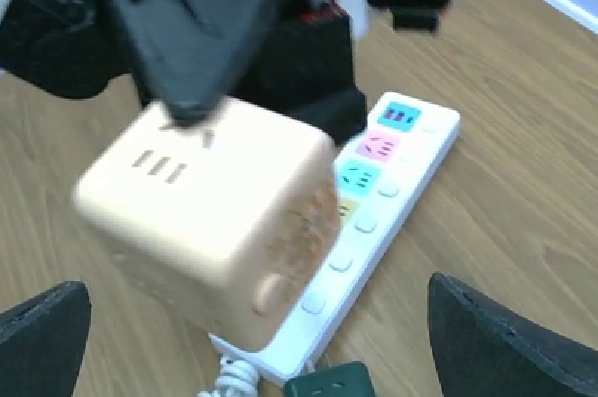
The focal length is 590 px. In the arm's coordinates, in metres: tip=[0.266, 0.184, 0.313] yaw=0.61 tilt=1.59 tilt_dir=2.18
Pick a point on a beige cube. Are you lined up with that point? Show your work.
Beige cube: pixel (217, 217)
Going straight down, the gripper lands at: (264, 322)
Offset right in the image: about -0.009 m
Offset up in the image: about 0.016 m
Image right, in the arm's axes = (cos(yaw), sin(yaw)) = (cos(0.61), sin(0.61)) = (0.820, 0.573)
Image up, in the arm's axes = (-sin(yaw), cos(yaw)) = (-0.573, 0.820)
Move = offset right * image right + offset up * image up = -0.009 * (0.820, 0.573) + 0.016 * (-0.573, 0.820) = (-0.017, 0.008) m
Goal = tip + move = (0.266, 0.184) + (-0.017, 0.008) = (0.249, 0.192) m
Length of the move = sqrt((-0.017)^2 + 0.008^2) = 0.019 m
Lined up (within 0.02 m)? 0.019 < 0.02, so yes
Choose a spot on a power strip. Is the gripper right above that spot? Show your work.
Power strip: pixel (385, 166)
Going straight down, the gripper lands at: (264, 322)
Offset right in the image: about 0.077 m
Offset up in the image: about 0.287 m
Image right, in the arm's axes = (cos(yaw), sin(yaw)) = (cos(0.61), sin(0.61)) = (0.820, 0.573)
Image up, in the arm's axes = (-sin(yaw), cos(yaw)) = (-0.573, 0.820)
Move = offset right * image right + offset up * image up = 0.077 * (0.820, 0.573) + 0.287 * (-0.573, 0.820) = (-0.101, 0.279) m
Goal = tip + move = (0.266, 0.184) + (-0.101, 0.279) = (0.165, 0.463) m
Length of the move = sqrt((-0.101)^2 + 0.279^2) = 0.297 m
Lined up (within 0.02 m)? 0.297 >= 0.02, so no
